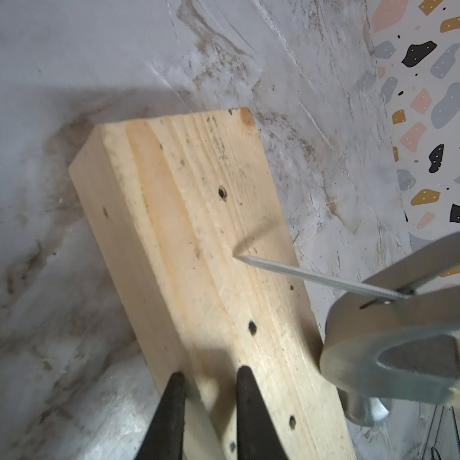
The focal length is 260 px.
* **the wooden block separation from fingertips:** 7cm.
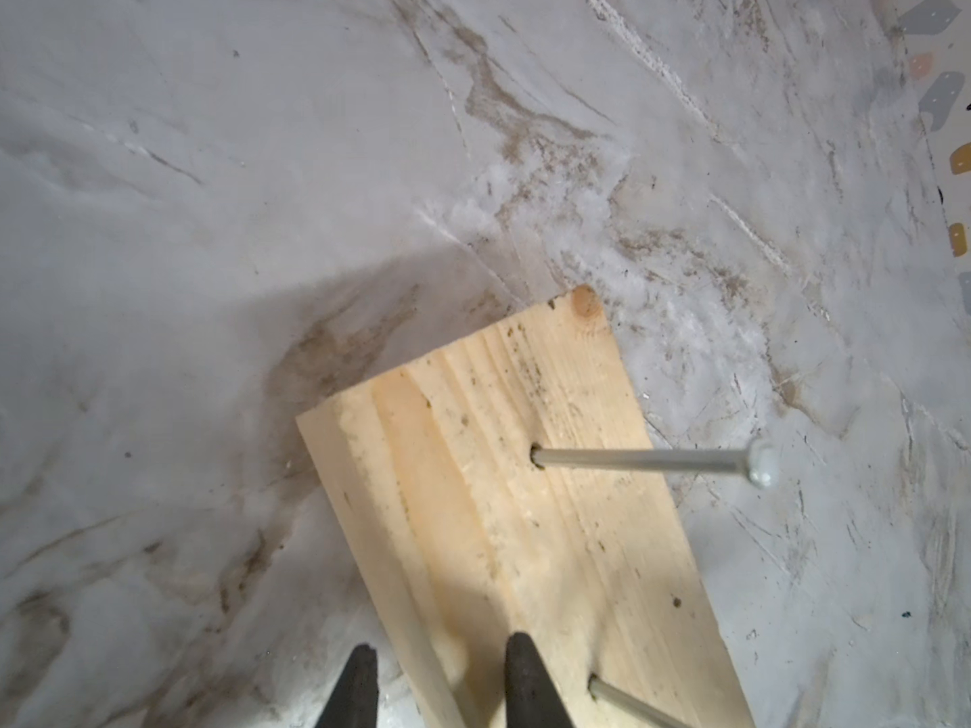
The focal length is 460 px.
* **the wooden board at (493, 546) separation from fingertips:** 3cm.
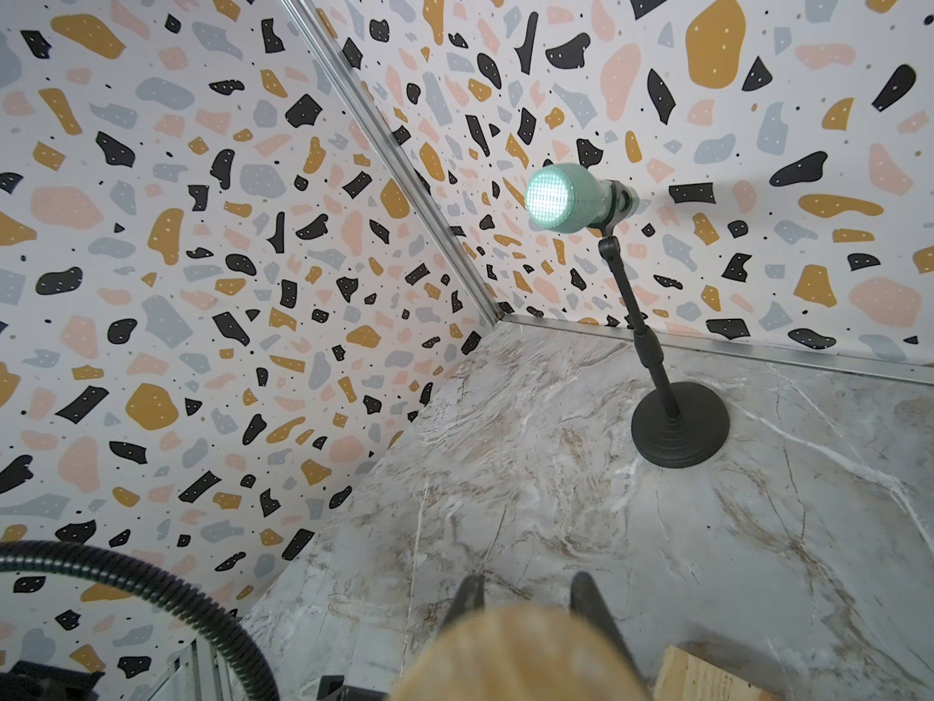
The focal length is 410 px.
* **the round-based stand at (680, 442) separation from fingertips:** 42cm.
